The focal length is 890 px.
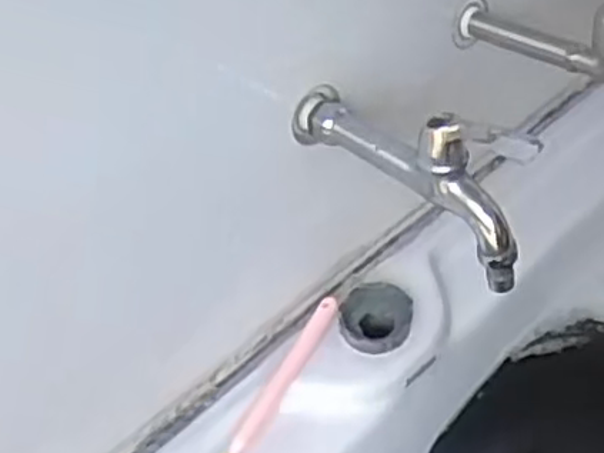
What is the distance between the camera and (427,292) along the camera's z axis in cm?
65.4

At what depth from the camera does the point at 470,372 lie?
721 millimetres

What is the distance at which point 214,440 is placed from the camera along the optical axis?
1.967 feet

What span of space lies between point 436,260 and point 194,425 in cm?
21.3

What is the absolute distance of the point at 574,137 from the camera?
2.535 ft

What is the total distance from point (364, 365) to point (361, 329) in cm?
4.0

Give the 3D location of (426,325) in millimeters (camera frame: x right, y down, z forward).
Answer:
(88, 69, 629)

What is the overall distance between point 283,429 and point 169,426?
0.073 m

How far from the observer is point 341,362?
62.1 cm

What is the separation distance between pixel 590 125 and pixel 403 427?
1.023 feet

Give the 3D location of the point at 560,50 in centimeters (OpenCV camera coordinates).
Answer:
(17.4, -11.8, 58.0)

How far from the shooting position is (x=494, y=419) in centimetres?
67.2

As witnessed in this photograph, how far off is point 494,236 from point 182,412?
0.803 ft

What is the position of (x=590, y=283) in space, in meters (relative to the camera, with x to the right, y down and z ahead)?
(0.257, 0.052, 0.777)

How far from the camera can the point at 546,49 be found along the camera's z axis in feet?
1.941

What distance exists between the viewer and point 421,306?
2.096 feet

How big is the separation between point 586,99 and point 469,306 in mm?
250

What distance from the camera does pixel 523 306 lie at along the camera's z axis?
0.734 metres

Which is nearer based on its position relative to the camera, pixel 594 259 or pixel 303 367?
pixel 303 367
